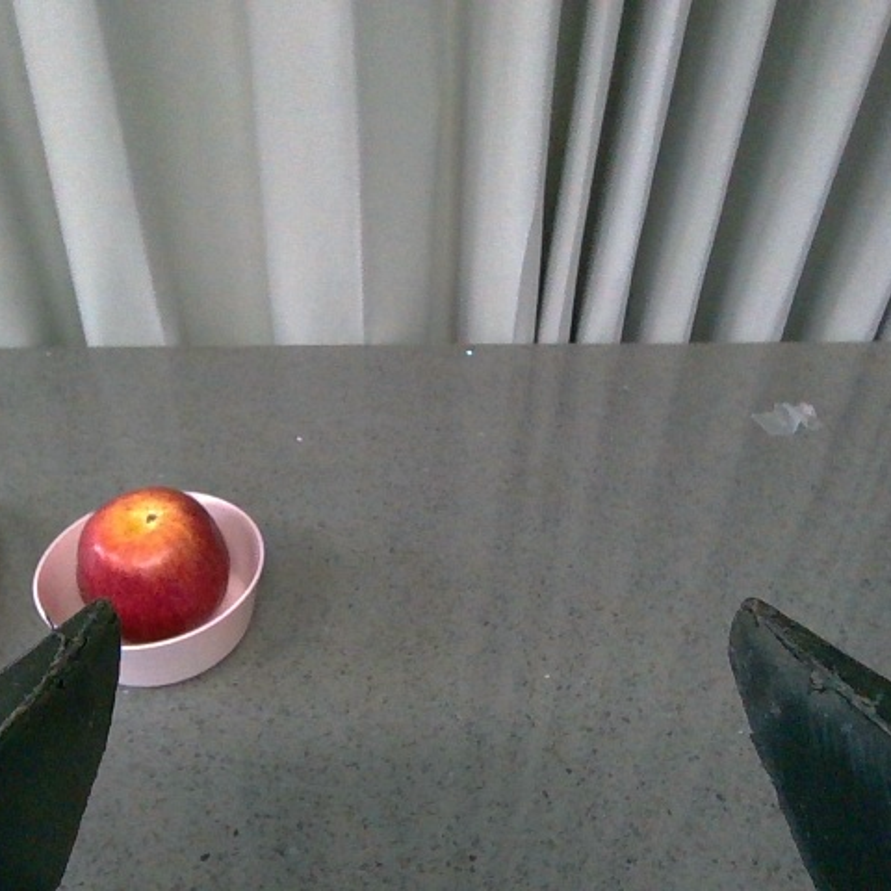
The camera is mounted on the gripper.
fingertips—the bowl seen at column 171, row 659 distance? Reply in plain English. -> The straight-line distance between the gripper tips and the bowl is 28.3 cm.
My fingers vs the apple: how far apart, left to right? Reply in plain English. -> Measured left/right from the fingertips, the apple sits 11.1 cm to the left.
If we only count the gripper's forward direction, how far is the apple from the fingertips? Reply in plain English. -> Along the gripper's pointing direction, the apple lies ahead of the fingertips by 20.7 cm.
